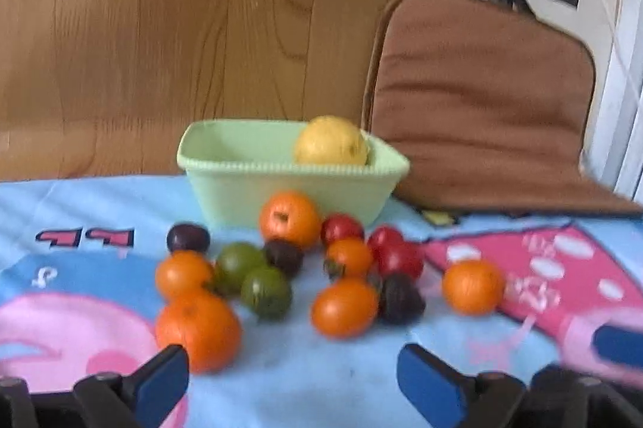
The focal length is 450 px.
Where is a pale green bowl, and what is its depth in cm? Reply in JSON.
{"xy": [229, 180], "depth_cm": 29.1}
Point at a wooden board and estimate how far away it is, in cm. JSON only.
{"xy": [110, 8], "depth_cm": 36.0}
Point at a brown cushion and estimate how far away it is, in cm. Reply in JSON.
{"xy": [479, 109], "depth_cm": 49.8}
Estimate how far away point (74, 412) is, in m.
0.083
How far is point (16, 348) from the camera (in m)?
0.187
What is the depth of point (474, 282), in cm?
23.5
